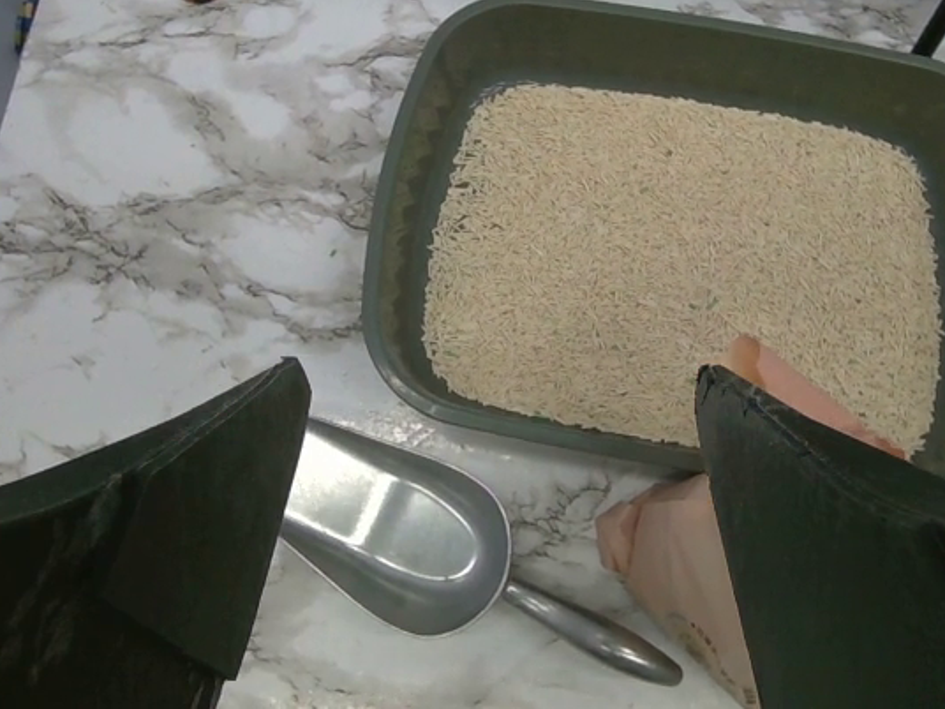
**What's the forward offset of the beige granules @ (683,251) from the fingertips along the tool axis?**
20.9 centimeters

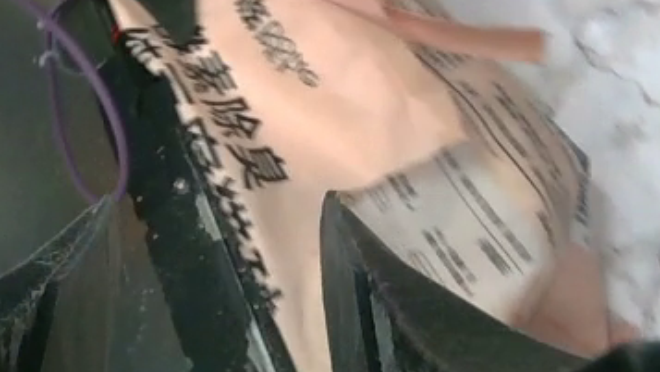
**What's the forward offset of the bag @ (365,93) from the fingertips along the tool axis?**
11.6 centimeters

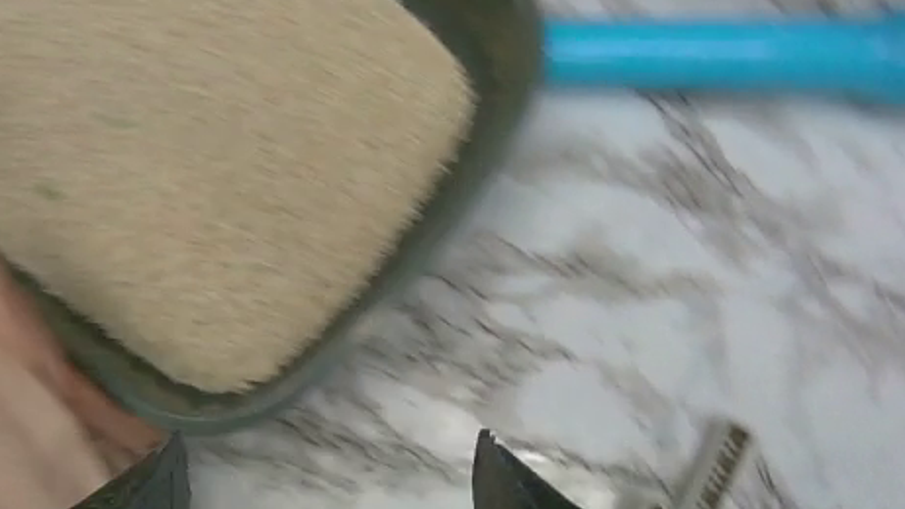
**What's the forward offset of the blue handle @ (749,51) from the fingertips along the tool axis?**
26.4 centimeters

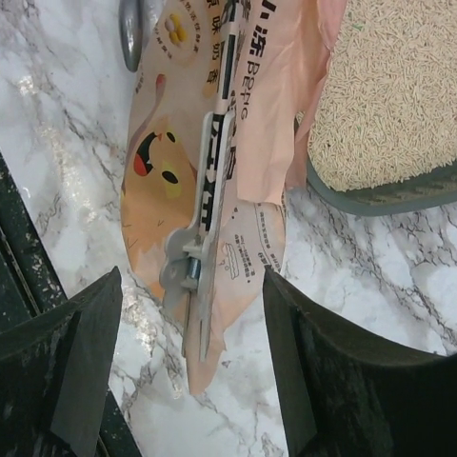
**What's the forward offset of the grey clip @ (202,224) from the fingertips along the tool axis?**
4.3 centimeters

